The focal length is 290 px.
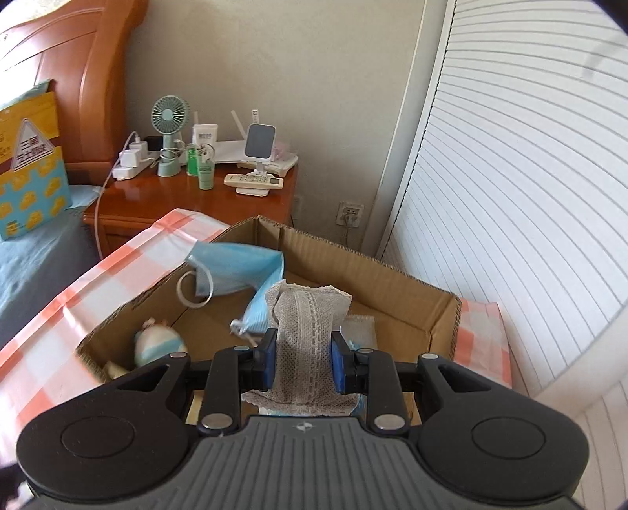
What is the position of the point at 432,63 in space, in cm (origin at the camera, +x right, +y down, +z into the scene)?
(36.6, -58.5, 61.9)

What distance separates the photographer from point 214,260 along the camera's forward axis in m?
0.267

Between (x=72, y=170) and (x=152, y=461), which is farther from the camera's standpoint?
(x=72, y=170)

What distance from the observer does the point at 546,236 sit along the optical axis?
0.289 m

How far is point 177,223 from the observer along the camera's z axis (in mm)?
436

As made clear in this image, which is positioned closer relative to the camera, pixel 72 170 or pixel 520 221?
pixel 520 221

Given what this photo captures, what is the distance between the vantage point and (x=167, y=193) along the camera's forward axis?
24.40 inches

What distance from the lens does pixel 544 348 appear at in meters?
0.267

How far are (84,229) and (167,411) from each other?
0.724 meters

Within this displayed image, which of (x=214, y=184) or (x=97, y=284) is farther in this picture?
(x=214, y=184)

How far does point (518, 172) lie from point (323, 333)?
43.2 cm

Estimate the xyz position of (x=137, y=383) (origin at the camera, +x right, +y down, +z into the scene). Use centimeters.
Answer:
(-4.7, 3.2, 6.9)

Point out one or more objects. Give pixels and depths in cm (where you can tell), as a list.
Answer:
- open cardboard box [393, 278]: 30.3 cm
- grey lace cloth [308, 338]

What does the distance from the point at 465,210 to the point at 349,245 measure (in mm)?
591

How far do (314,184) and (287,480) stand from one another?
949mm

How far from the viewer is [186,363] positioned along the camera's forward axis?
0.083m

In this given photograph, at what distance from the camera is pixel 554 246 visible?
0.896 feet

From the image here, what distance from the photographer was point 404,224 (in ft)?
2.738
